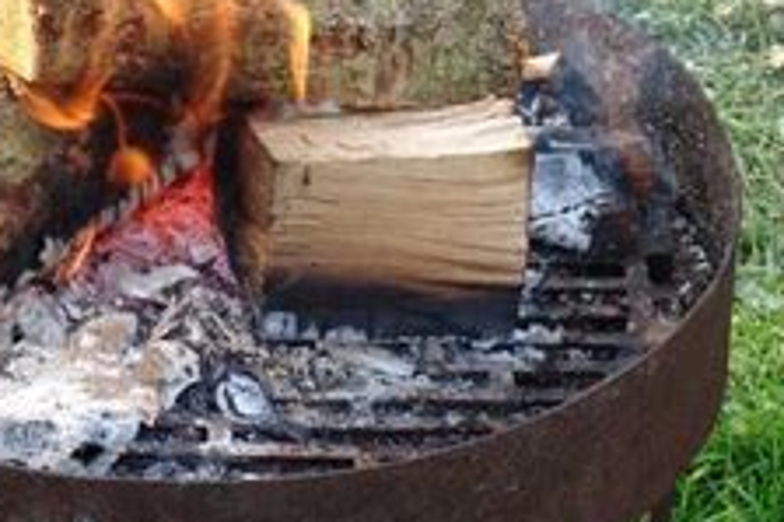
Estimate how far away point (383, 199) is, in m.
3.426
